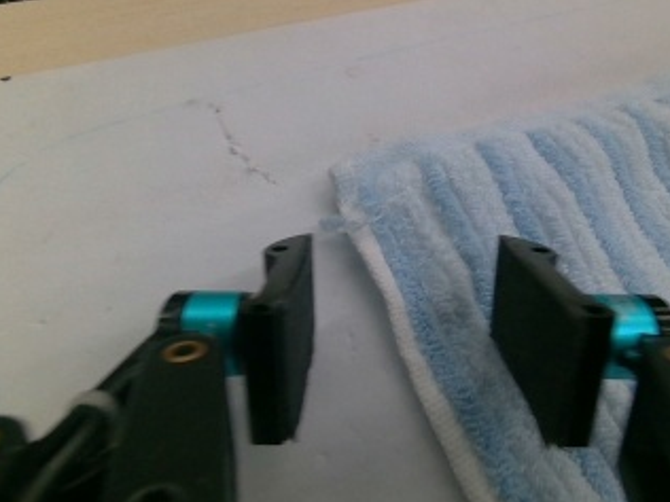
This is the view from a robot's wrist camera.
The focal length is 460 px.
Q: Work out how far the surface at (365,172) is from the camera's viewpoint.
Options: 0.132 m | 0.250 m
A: 0.132 m
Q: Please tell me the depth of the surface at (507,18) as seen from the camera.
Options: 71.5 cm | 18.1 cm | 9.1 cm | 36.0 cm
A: 18.1 cm
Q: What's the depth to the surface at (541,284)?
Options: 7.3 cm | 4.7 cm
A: 7.3 cm
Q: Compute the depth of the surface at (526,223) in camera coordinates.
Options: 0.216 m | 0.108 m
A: 0.108 m
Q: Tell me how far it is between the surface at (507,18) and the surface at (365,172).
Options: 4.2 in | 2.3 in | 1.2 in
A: 4.2 in
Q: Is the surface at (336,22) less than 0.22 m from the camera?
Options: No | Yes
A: Yes
